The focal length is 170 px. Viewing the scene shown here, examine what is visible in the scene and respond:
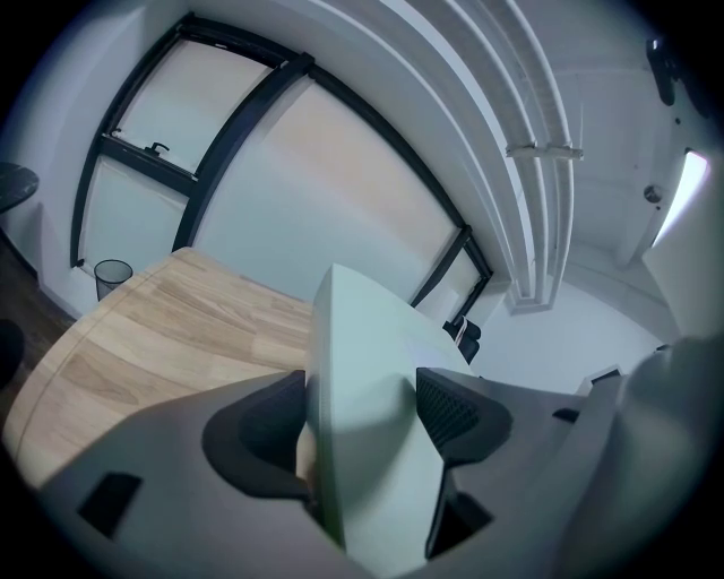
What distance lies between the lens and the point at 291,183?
29.38 inches

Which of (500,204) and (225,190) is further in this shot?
(500,204)

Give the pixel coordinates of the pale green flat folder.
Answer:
(360, 363)

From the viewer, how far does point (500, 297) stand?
5.288 feet

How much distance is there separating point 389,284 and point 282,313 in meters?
0.905

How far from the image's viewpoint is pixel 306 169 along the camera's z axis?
741 millimetres

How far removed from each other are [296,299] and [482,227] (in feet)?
4.661

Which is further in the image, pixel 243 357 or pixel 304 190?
pixel 304 190

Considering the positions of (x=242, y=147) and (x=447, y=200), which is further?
(x=447, y=200)

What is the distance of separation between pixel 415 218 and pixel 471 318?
4.522 feet

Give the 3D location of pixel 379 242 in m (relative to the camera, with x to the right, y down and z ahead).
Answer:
(0.112, -0.307, 1.083)

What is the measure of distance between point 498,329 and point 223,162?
10.861 ft

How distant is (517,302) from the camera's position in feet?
6.810

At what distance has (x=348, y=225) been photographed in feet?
3.142

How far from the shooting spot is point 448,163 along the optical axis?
795 mm

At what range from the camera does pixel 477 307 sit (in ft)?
5.779

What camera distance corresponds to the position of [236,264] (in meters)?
0.792

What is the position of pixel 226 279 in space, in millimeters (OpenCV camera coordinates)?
(-403, -29, 431)
